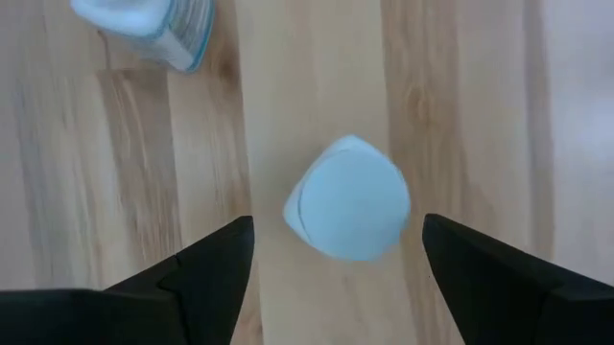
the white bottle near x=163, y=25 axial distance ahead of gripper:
4.5 centimeters.
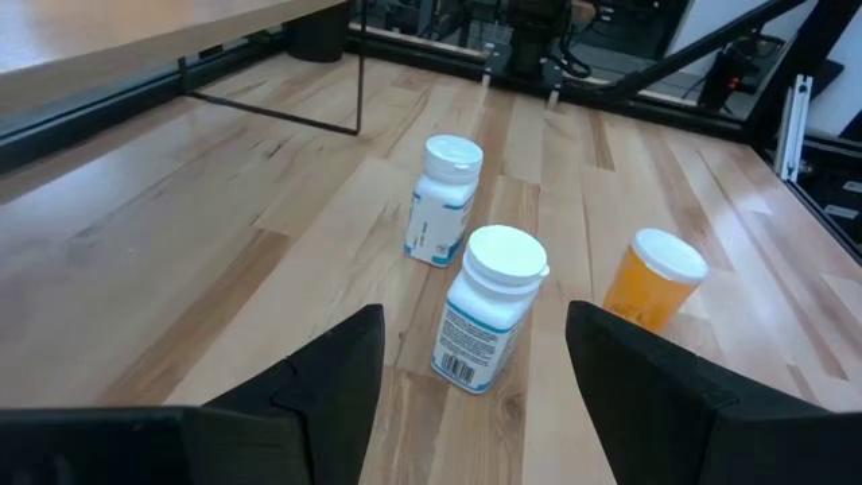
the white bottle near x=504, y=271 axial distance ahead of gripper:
8.6 centimeters.
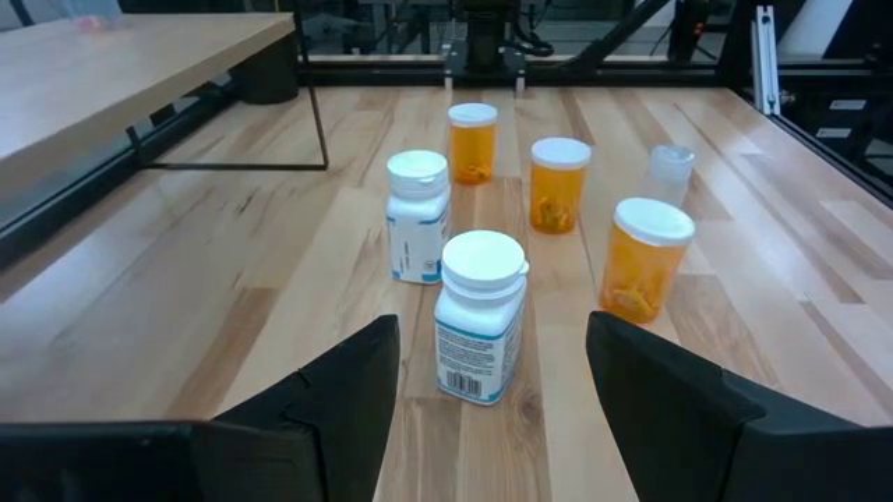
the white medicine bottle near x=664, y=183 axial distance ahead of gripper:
25.4 centimeters.
